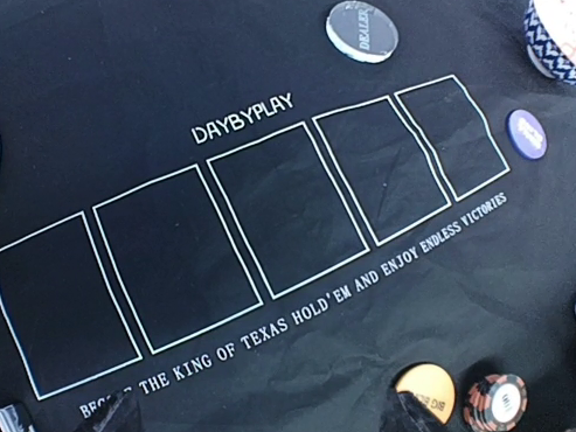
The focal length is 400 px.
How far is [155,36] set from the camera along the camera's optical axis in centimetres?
26.0

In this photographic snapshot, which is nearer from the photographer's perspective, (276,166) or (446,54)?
(276,166)

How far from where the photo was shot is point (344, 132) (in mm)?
270

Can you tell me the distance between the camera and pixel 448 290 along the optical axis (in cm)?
25.6

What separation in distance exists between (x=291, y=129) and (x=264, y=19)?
0.325 feet

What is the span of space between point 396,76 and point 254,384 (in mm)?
246

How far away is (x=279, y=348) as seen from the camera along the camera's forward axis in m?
0.223

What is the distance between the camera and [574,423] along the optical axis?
25.2 centimetres

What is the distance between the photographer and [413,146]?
0.919 ft

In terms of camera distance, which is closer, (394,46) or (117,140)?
(117,140)

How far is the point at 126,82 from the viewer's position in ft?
0.807

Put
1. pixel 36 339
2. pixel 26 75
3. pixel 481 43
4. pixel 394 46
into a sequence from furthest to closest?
pixel 481 43 > pixel 394 46 > pixel 26 75 > pixel 36 339

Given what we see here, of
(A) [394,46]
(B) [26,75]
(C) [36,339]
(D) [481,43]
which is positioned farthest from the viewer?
(D) [481,43]

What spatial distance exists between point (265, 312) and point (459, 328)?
13.5 centimetres

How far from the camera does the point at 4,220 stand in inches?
8.08

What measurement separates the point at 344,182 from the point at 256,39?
126 millimetres

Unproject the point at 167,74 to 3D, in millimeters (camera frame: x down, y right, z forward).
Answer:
(-98, -82, 254)

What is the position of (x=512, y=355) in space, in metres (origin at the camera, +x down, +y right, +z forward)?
(0.104, 0.169, 0.255)

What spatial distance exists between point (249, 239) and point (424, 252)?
0.388ft

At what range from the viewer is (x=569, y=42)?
350mm

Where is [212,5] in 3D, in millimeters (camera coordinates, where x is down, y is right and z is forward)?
(-165, -57, 278)

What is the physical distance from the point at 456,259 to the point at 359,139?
10.9cm
